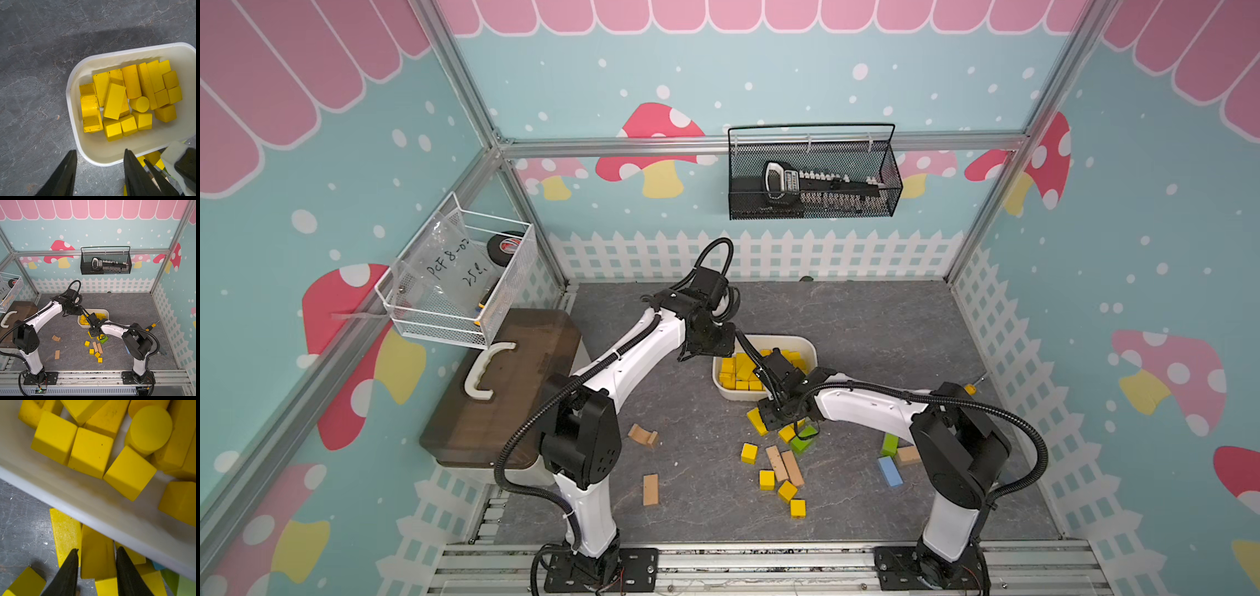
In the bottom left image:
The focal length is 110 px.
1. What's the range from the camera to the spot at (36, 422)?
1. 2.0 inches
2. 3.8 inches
2. 3.8 inches
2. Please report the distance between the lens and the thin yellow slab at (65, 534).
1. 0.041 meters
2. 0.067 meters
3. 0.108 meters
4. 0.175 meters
3. 0.108 meters
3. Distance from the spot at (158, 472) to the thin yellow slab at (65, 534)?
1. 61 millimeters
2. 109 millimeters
2. 109 millimeters
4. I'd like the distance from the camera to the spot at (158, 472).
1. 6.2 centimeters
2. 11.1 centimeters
2. 11.1 centimeters
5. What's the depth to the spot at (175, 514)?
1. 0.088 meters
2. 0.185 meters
1. 0.088 meters
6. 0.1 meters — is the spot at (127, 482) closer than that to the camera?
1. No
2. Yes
2. Yes
